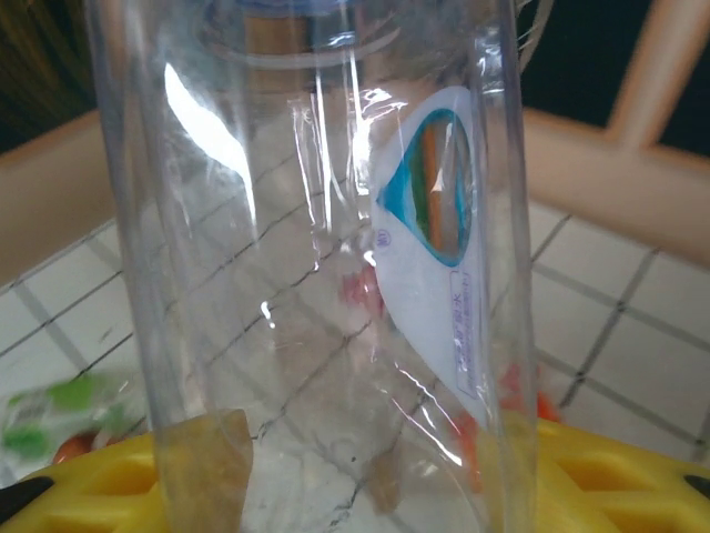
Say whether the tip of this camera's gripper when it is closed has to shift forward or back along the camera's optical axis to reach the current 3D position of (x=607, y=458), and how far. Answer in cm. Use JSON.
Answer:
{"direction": "back", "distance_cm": 2.4}

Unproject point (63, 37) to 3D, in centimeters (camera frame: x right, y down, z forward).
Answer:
(-37.2, -29.9, 55.5)

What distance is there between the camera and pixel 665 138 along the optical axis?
0.43m

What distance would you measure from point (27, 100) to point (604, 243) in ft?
2.40

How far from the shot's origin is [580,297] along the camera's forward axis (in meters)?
0.46

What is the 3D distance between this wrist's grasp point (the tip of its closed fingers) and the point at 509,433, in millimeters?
30

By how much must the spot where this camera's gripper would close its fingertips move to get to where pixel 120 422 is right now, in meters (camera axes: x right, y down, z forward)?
(-0.220, 0.106, 0.311)

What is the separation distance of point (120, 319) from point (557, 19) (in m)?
0.56

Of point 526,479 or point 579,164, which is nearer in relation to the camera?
point 526,479

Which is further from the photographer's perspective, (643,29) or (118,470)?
(643,29)

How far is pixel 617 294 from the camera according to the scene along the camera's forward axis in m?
0.46

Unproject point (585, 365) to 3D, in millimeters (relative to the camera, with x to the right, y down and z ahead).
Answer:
(217, 89, 409)

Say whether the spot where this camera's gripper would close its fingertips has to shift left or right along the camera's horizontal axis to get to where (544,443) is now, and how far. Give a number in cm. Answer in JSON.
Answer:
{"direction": "right", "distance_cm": 3.0}

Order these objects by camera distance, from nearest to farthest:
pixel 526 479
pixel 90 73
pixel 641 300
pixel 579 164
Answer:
pixel 526 479
pixel 641 300
pixel 579 164
pixel 90 73

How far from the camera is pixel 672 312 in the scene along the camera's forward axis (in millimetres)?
437

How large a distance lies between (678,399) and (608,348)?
0.07 m

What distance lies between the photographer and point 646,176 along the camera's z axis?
0.46m

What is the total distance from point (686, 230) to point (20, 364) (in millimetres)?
736

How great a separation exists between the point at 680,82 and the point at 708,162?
0.08m

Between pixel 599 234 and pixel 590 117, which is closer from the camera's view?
pixel 590 117

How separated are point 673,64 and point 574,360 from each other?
28.0cm

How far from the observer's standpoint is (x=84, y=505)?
58mm

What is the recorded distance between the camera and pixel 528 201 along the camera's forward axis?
564 millimetres

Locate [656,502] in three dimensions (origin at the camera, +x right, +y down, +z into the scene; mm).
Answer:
(39, 30, 57)

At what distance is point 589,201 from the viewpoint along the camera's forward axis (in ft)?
1.70

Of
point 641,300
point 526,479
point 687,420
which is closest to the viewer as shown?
point 526,479

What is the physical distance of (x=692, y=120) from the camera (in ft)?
1.32
